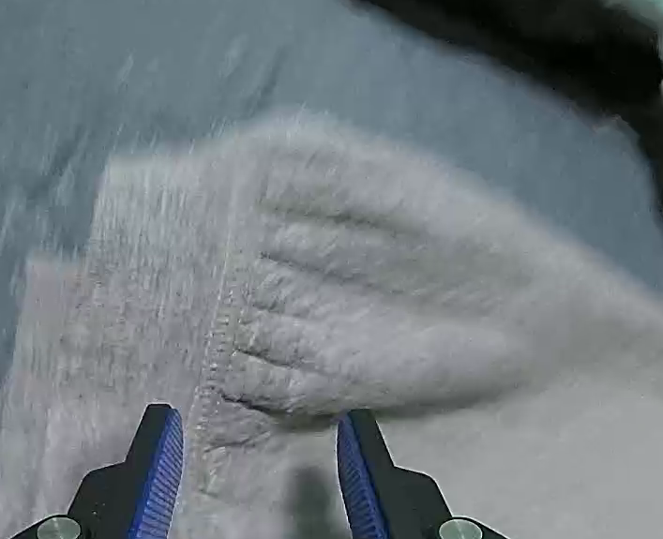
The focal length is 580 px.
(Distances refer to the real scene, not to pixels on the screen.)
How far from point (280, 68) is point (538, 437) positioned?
0.27m

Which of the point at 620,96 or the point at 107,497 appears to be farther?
the point at 620,96

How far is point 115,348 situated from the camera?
145 mm

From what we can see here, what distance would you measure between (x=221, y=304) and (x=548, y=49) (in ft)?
1.71

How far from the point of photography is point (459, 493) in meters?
0.17

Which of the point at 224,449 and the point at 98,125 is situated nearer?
the point at 224,449

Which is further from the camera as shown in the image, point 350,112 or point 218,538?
point 350,112

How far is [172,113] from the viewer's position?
0.27 meters

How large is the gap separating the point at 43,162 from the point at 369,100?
0.749 feet

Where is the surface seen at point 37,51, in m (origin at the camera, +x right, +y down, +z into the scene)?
(-0.155, -0.118, 0.262)

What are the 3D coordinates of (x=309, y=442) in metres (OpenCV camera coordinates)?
(-0.005, 0.048, 0.154)

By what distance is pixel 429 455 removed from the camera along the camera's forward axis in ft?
0.56

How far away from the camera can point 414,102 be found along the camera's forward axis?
40.3 centimetres

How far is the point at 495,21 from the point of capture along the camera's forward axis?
52.8cm

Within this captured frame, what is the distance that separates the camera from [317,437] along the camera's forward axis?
155 millimetres

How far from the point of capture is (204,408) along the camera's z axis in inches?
5.62

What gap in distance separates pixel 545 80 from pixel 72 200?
518mm

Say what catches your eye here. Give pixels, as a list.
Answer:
- long grey fleecy knit garment (350,285)
